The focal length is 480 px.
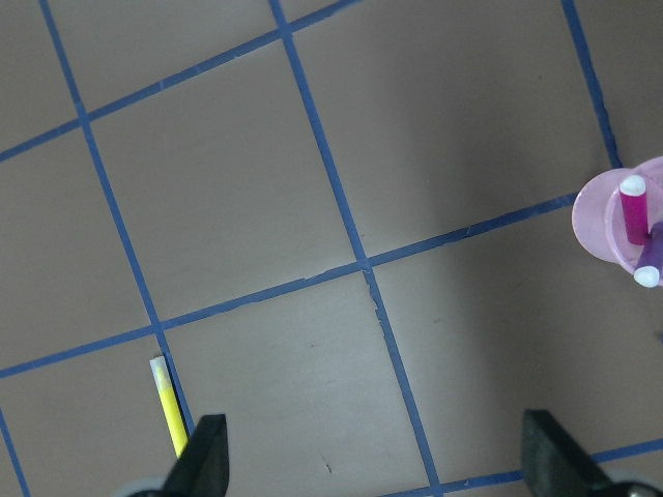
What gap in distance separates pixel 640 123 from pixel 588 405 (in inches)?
10.30

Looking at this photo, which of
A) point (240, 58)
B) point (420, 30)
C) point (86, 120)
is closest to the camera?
point (420, 30)

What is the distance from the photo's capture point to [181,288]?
0.520 m

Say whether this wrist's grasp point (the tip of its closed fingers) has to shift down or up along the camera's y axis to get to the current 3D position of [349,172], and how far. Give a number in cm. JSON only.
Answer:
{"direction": "up", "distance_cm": 13.3}

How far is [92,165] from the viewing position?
0.526 m

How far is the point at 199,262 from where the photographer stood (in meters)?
0.513

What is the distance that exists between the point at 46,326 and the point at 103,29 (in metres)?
0.341

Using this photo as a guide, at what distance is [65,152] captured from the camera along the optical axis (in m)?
0.531

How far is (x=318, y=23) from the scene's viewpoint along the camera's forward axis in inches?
18.29

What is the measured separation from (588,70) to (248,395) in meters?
0.459

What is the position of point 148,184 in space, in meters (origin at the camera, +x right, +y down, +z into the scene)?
(-0.202, -0.068, 0.516)

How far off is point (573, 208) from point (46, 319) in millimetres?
578

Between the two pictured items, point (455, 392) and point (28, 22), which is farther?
point (28, 22)

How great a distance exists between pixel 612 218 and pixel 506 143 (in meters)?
0.115

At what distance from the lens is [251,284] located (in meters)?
0.504

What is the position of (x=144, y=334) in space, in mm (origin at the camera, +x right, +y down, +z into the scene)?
(-214, 97, 534)

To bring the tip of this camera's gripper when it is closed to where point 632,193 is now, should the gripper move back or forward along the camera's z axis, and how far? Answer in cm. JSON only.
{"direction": "forward", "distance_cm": 16.9}

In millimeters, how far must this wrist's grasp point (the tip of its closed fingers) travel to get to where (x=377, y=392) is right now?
342

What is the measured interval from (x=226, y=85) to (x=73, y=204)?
0.728ft

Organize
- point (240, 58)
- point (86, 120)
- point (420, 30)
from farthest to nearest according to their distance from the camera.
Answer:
point (86, 120) > point (240, 58) > point (420, 30)

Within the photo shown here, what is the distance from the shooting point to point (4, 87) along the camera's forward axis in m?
0.538

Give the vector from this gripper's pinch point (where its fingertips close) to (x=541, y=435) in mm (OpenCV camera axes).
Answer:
(45, -7, -29)

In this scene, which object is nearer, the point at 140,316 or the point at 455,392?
the point at 455,392

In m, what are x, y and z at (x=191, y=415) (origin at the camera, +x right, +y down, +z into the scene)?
(-0.161, 0.187, 0.533)

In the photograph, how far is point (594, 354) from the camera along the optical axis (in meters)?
0.446

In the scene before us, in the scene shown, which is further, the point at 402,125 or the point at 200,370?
the point at 200,370

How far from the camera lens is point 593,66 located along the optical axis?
42.2 centimetres
